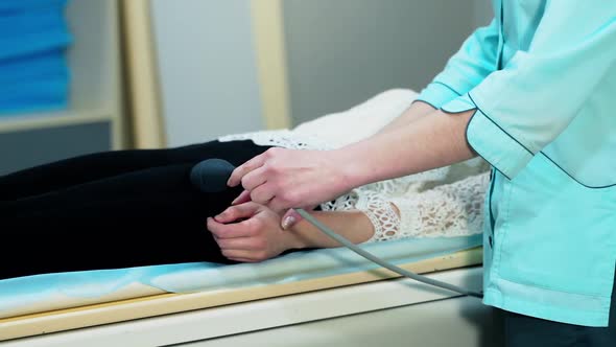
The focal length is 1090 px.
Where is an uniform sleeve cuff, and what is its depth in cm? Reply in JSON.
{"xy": [491, 139], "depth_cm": 135.6}
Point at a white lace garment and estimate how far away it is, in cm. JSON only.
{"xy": [404, 193], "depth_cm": 179.8}
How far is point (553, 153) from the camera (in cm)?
142.0
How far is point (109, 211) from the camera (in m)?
1.56
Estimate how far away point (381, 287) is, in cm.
156.6
